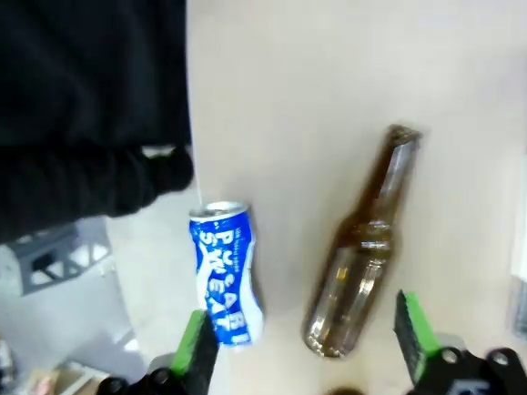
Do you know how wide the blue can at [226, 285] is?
Approx. 5.0 centimeters.
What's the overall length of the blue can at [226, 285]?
Approx. 13.3 centimeters.
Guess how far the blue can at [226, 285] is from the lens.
Approx. 27.8 centimeters.
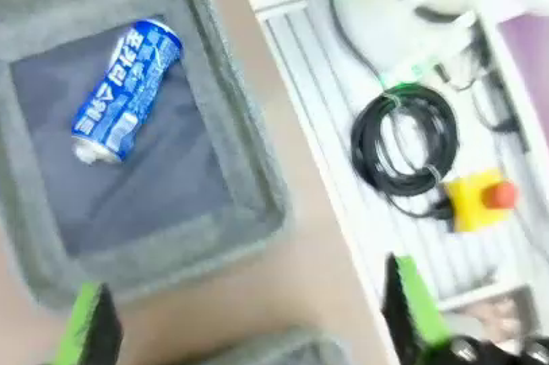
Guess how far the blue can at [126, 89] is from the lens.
Approx. 41.7 centimeters.
